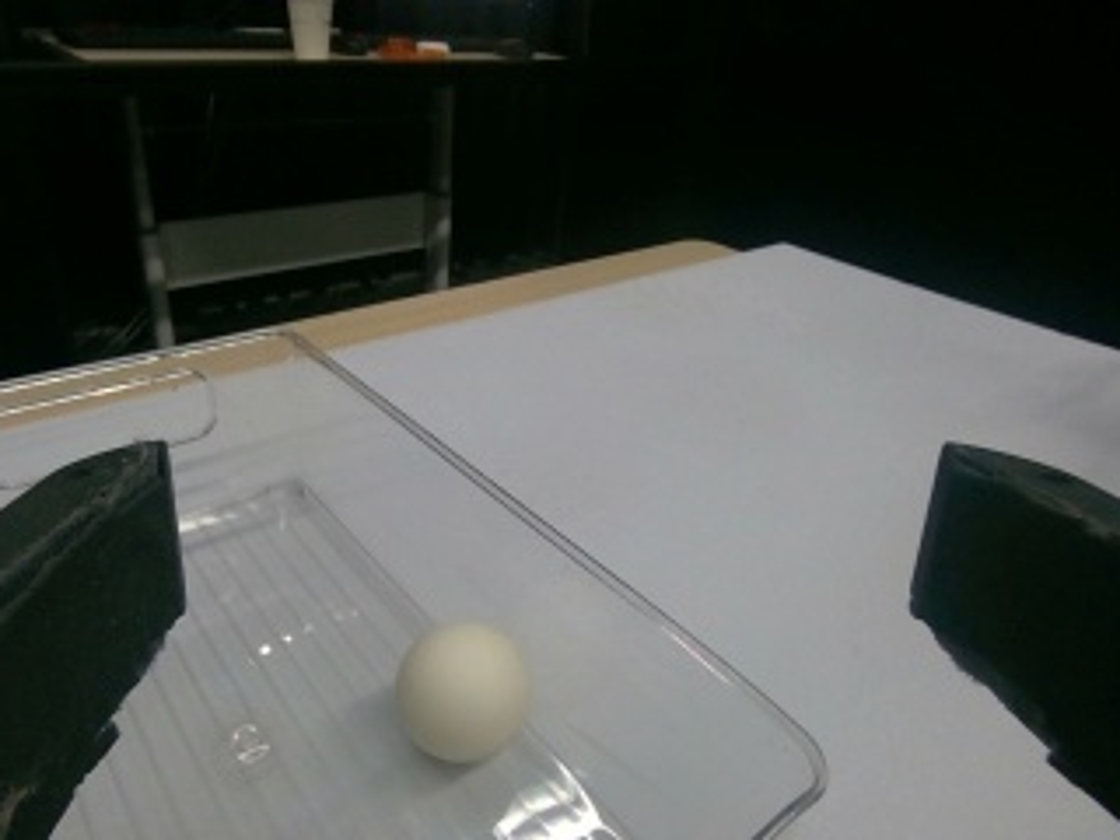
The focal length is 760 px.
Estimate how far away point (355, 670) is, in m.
0.269
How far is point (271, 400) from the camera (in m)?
0.354
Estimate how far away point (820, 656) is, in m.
0.289
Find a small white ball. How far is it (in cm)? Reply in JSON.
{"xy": [463, 691], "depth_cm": 21.6}
